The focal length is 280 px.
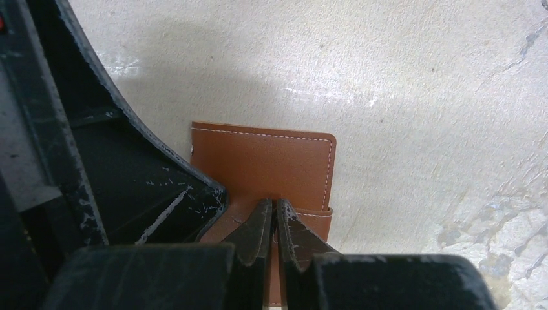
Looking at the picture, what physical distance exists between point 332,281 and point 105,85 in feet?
0.234

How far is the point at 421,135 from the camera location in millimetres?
171

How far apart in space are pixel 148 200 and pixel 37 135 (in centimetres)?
5.3

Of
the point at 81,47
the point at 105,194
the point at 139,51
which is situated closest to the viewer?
the point at 81,47

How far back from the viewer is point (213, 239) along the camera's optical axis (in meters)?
0.160

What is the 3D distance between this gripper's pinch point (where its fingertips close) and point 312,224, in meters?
0.026

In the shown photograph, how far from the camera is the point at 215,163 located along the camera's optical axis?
152 millimetres

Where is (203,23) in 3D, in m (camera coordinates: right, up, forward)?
(-0.040, 0.072, 0.149)

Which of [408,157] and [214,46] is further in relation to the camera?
[408,157]

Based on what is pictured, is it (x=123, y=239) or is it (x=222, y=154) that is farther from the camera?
(x=222, y=154)

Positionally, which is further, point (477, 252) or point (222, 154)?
point (477, 252)

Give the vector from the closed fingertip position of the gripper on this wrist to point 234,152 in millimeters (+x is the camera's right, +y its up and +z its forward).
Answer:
(-22, 29, 2)

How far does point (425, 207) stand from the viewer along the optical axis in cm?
18.1

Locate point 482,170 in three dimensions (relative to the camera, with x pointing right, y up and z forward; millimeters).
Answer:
(131, -7, 179)

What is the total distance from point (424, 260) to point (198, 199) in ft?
0.350

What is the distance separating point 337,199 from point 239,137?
72 millimetres

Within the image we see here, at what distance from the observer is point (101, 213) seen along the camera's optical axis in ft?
0.271

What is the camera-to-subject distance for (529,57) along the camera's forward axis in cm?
16.7

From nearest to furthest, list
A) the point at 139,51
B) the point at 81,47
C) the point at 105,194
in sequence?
the point at 81,47 → the point at 105,194 → the point at 139,51

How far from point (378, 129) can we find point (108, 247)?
15.9 centimetres

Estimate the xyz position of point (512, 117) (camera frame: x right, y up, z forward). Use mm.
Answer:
(147, 26, 174)

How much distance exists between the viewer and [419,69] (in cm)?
16.3

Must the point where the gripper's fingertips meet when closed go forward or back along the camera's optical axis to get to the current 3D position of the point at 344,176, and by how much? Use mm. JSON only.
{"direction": "forward", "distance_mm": 24}

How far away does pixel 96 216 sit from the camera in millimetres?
65

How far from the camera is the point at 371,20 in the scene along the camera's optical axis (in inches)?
6.13

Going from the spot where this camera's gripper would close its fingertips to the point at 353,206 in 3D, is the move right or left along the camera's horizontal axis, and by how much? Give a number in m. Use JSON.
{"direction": "right", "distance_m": 0.048}
